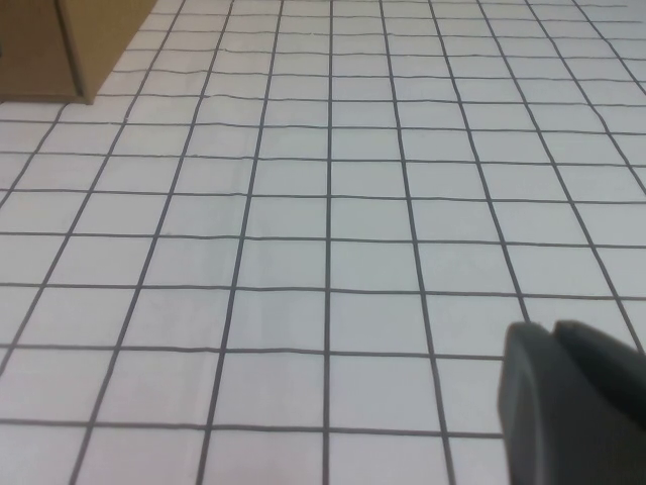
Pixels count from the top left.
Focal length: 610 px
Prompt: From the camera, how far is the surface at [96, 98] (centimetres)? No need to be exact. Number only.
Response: 45

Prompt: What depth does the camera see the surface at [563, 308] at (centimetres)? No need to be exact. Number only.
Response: 30

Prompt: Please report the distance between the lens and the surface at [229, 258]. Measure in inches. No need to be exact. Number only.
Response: 13

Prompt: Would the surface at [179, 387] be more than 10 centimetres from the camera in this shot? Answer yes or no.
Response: yes

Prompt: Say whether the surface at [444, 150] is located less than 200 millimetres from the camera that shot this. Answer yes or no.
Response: no

